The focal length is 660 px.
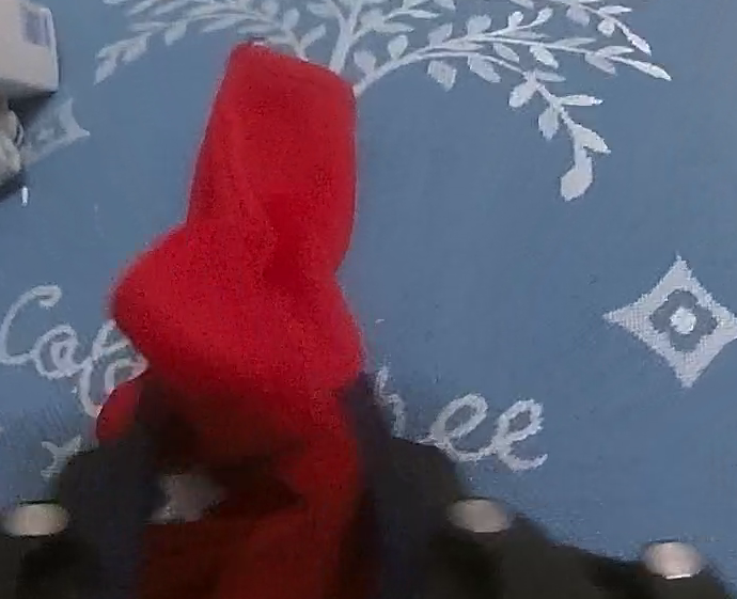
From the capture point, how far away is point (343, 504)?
104 millimetres

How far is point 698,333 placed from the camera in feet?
0.43

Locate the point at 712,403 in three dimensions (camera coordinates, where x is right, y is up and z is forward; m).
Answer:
(0.073, -0.023, 0.123)

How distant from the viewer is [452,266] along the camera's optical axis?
0.15 meters

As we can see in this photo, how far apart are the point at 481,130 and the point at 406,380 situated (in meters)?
0.07

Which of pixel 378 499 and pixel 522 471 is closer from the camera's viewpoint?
pixel 378 499

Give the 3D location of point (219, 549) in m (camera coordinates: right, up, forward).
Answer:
(-0.024, -0.044, 0.107)

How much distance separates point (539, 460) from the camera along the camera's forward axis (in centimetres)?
12.2

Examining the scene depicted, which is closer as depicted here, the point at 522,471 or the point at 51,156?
the point at 522,471

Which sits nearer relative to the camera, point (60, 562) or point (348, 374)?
point (60, 562)

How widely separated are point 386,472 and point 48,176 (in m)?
0.14

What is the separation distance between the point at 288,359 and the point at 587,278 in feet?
0.24

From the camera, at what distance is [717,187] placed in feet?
0.50

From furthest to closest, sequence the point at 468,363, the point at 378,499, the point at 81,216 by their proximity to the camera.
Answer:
the point at 81,216 > the point at 468,363 > the point at 378,499

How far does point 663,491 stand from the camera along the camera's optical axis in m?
0.12

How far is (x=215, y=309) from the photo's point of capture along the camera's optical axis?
0.362 feet

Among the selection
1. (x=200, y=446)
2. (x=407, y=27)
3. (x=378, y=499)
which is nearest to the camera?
(x=378, y=499)

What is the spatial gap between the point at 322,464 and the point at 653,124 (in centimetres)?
12.9

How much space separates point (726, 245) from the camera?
14.4cm

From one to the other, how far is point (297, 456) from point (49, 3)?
235 millimetres

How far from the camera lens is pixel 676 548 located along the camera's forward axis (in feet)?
0.25

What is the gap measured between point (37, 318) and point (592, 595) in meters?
0.14

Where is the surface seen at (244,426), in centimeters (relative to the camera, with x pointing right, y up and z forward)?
(-2.0, -2.2, 10.8)
